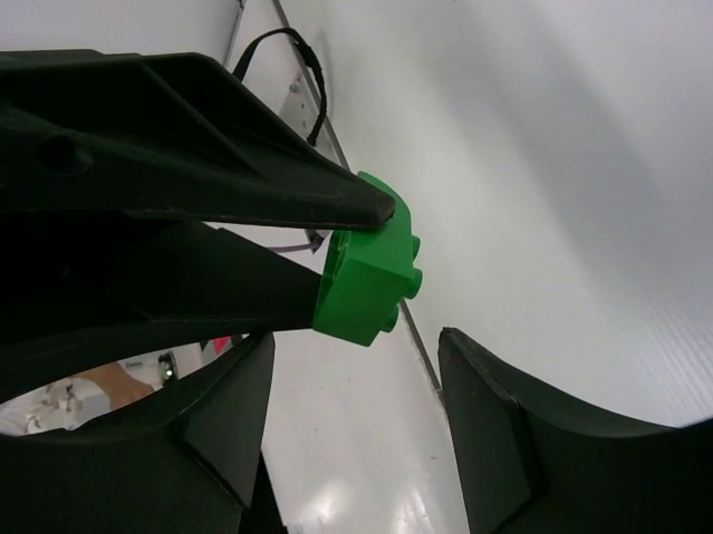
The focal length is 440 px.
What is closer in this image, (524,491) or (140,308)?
(524,491)

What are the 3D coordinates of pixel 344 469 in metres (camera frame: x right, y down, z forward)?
(-0.017, 0.288, 0.618)

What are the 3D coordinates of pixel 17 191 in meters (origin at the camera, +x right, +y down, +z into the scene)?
(-0.069, -0.016, 0.090)

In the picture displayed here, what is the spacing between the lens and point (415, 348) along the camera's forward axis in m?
0.45

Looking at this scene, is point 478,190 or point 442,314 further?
point 442,314

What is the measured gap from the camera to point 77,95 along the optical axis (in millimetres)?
109

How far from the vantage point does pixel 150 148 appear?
0.371 feet

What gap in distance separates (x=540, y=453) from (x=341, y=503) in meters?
0.65

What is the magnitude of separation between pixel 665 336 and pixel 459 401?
0.696 ft

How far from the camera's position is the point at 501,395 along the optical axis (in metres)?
0.09

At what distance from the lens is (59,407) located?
1131 millimetres

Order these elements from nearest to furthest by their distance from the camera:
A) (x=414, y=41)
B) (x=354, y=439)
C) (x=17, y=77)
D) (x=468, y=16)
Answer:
(x=17, y=77) < (x=468, y=16) < (x=414, y=41) < (x=354, y=439)

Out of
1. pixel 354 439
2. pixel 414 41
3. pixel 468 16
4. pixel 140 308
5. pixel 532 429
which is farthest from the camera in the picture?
pixel 354 439

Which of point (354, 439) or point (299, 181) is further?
point (354, 439)

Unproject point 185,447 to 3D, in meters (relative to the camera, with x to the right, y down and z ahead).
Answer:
(-0.029, 0.031, 0.074)

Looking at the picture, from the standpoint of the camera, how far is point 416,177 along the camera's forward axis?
0.42 metres

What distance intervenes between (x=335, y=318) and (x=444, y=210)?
0.955 ft

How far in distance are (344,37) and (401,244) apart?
1.455 feet

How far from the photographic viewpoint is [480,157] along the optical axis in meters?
0.36

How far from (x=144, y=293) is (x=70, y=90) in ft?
0.18

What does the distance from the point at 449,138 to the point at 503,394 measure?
33.0cm

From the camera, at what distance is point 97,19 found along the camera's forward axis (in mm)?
676

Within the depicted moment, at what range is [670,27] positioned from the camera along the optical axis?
23.8 cm
